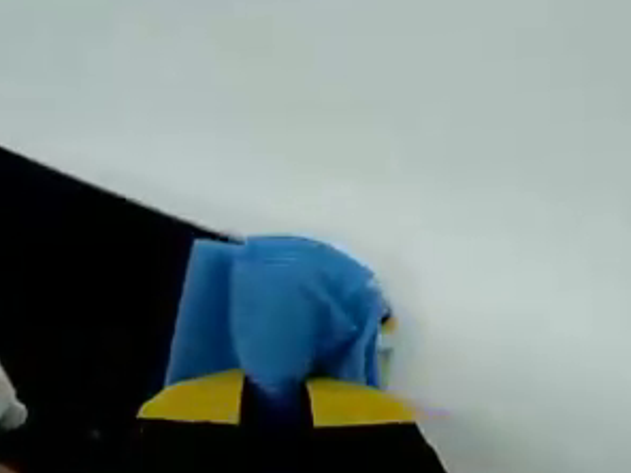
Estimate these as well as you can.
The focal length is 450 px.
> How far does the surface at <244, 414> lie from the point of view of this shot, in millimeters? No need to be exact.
93 mm
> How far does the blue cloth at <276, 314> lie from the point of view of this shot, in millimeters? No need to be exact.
113 mm
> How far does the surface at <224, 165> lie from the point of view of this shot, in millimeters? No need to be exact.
157 mm
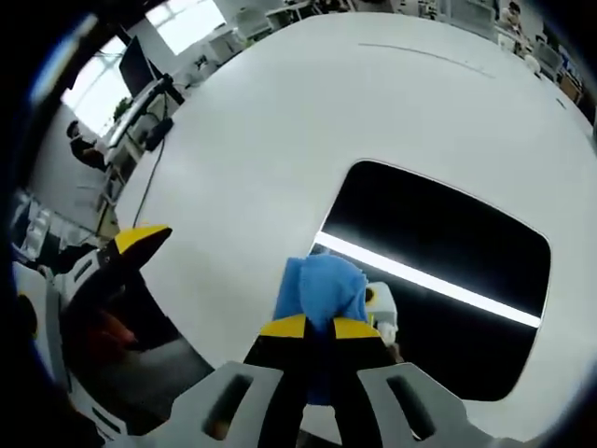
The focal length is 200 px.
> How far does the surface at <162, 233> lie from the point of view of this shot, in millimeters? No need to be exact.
119 mm
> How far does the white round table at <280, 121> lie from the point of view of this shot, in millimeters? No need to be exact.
219 mm
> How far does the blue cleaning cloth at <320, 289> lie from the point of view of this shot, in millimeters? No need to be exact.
107 mm
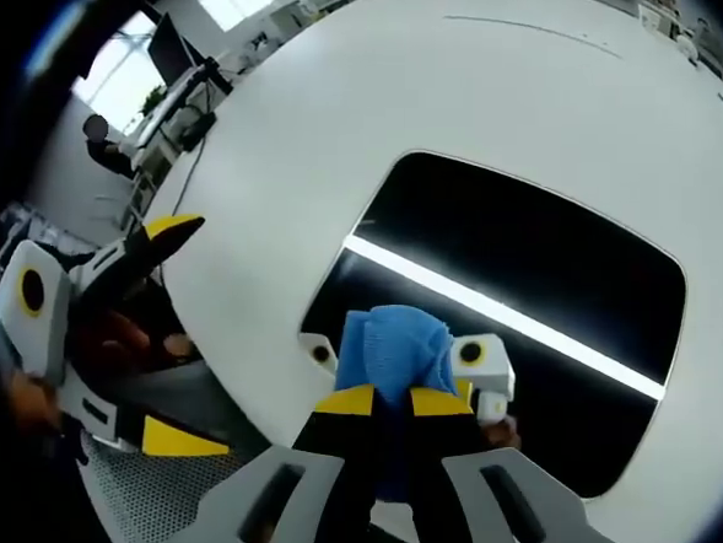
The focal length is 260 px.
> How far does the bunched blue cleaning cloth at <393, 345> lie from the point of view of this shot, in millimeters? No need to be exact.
108 mm
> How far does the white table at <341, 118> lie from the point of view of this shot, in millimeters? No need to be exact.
228 mm
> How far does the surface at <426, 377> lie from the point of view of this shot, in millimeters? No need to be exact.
105 mm
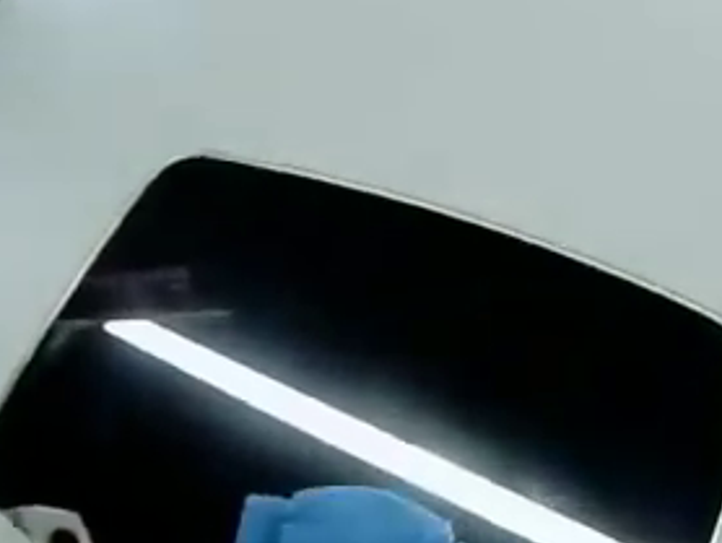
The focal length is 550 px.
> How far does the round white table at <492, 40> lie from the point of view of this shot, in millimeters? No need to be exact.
242 mm
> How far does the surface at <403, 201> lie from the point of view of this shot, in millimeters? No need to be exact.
186 mm
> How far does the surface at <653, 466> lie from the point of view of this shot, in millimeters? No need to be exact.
124 mm
